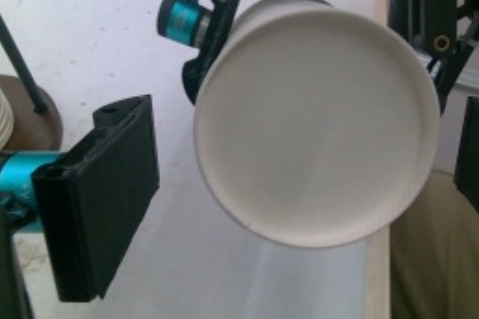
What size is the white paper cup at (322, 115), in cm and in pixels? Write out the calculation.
Physical size ≈ 5.3 cm
Edges: (262, 236), (370, 20)
Size in pixels = √((370 - 262)² + (236 - 20)²) = 241 px
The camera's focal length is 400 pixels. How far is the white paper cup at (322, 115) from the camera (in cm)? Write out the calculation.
Distance from the camera = focal length · physical size / size in pixels = 400 · 5.3 / 241 = 8.8 cm
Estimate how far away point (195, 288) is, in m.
0.206
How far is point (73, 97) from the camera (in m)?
0.280
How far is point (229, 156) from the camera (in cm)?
9.0
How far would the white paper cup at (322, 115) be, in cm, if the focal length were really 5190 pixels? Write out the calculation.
Distance from the camera = focal length · physical size / size in pixels = 5190 · 5.3 / 241 = 114.1 cm
